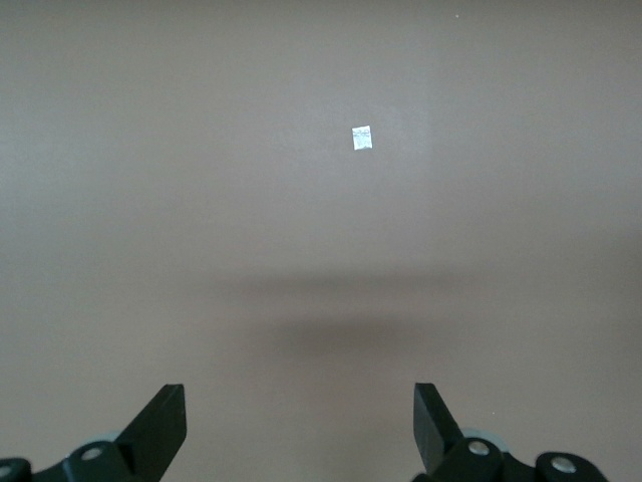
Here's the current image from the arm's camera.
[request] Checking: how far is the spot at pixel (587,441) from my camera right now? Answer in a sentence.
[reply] That's 21.8 inches.
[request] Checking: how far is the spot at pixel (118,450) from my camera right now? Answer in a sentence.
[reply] That's 4.2 inches.
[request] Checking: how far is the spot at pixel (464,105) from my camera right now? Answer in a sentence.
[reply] That's 20.1 inches.
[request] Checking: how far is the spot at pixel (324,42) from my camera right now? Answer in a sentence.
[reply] That's 20.2 inches.
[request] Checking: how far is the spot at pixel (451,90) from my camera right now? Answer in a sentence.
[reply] That's 20.0 inches.
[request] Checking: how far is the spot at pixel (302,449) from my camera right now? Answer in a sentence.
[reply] That's 23.2 inches.
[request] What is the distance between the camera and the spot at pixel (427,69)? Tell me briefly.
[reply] Approximately 20.0 inches.
